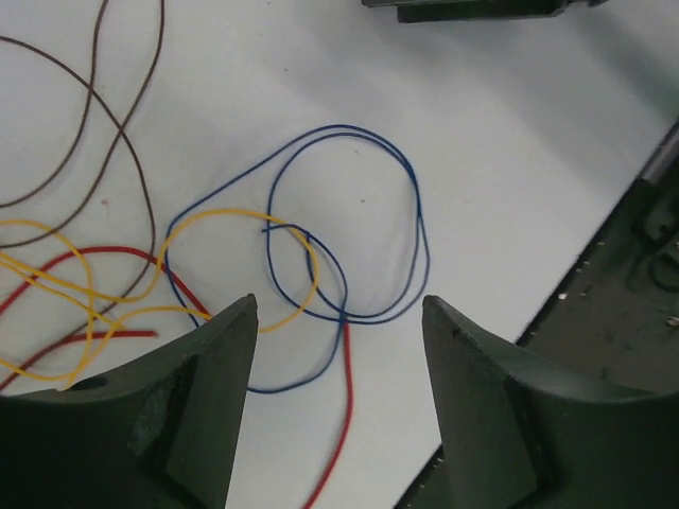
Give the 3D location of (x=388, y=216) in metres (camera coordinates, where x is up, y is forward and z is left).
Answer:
(0.025, 0.252, -0.028)

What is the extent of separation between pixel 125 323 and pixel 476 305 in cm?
20.9

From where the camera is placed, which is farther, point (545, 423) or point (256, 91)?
point (256, 91)

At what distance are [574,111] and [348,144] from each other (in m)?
0.153

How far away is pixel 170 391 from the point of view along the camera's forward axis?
3.01 inches

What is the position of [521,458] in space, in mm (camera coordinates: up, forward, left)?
(-34, 70, -30)

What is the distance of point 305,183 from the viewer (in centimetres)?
24.4

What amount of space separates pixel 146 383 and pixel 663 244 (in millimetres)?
320

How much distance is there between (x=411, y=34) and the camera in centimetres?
25.1

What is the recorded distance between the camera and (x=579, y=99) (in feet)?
0.887

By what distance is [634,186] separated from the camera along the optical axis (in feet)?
0.913

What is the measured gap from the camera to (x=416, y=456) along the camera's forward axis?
0.856 feet

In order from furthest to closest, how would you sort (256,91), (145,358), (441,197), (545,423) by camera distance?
(441,197), (256,91), (145,358), (545,423)

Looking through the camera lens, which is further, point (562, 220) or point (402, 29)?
point (562, 220)

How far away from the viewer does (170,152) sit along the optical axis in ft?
0.758

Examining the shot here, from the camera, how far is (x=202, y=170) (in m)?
0.234

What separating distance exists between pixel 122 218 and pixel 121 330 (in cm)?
6.2

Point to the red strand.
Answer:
(348, 411)
